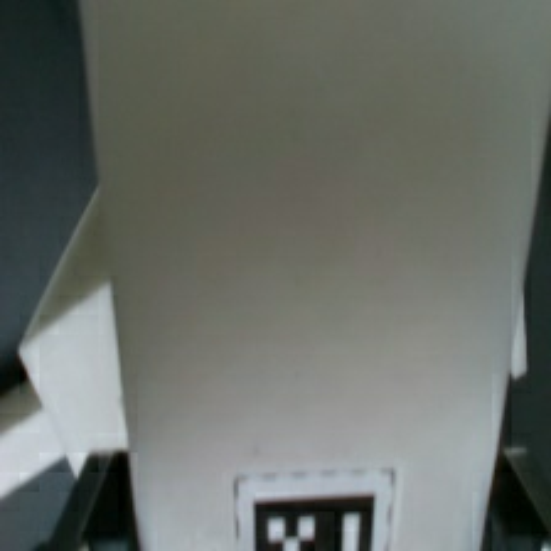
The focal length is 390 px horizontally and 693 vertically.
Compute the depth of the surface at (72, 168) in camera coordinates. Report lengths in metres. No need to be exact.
0.21 metres.
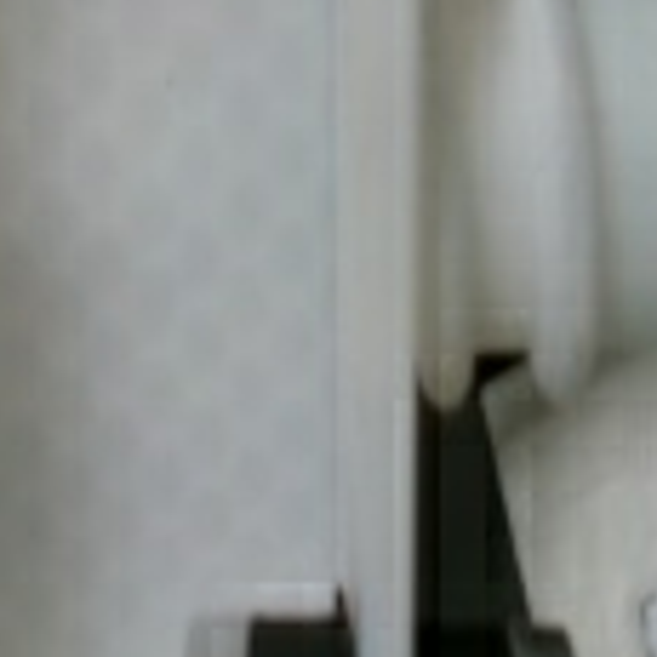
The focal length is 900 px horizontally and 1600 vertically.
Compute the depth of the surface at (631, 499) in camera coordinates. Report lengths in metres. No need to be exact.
0.11 metres.
